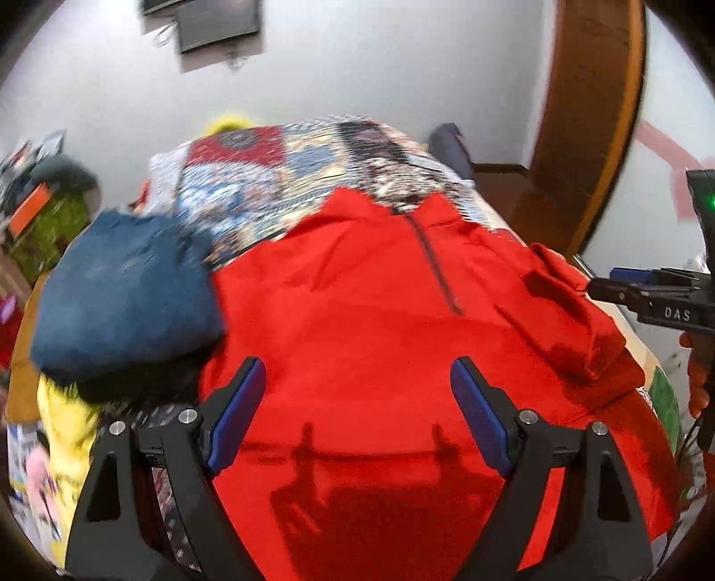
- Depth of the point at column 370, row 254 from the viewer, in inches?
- I'd estimate 13.1in.
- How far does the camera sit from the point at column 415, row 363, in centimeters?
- It's about 24.5cm away.
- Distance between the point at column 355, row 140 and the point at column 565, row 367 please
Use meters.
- Looks like 0.630m.
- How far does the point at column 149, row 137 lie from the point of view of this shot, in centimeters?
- Roughly 93.9cm from the viewpoint.
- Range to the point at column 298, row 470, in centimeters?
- Roughly 16.8cm.
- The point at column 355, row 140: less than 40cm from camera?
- no
